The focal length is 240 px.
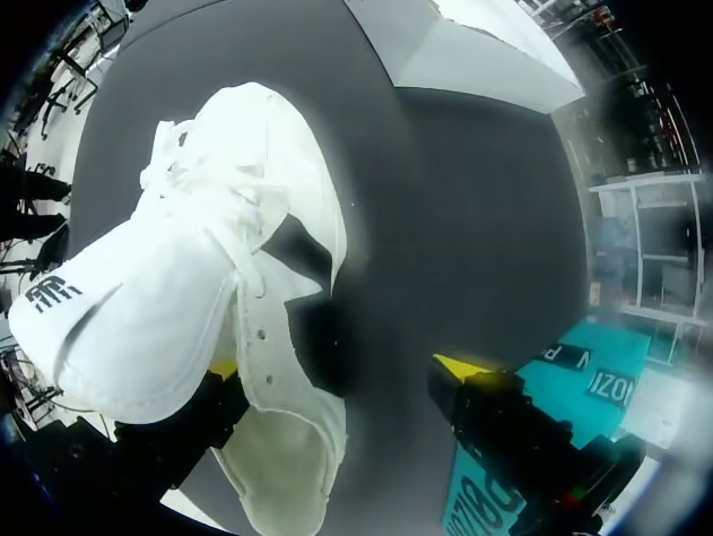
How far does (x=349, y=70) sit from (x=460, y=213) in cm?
17.4

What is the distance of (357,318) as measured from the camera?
18.4 cm

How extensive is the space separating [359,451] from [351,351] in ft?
0.40

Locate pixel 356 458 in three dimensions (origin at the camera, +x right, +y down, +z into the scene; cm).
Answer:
(0.2, 19.8, 19.0)

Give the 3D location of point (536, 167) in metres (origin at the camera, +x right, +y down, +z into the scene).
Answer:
(0.233, -0.129, 0.223)

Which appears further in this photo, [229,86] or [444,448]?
[444,448]

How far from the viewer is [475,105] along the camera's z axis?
0.20 m

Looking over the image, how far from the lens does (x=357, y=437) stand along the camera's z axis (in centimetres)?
18.9

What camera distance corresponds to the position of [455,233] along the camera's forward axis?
19.8 cm

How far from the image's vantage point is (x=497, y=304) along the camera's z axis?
0.21 m

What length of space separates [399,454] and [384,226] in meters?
0.24

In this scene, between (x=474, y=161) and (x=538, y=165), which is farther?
(x=538, y=165)

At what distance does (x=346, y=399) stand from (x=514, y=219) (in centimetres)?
24.6

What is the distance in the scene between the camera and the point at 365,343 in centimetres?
18.6

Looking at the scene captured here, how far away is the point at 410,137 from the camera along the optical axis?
186 millimetres

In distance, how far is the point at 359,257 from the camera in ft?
0.60

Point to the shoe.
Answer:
(220,282)

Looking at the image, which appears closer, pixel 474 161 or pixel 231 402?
pixel 231 402
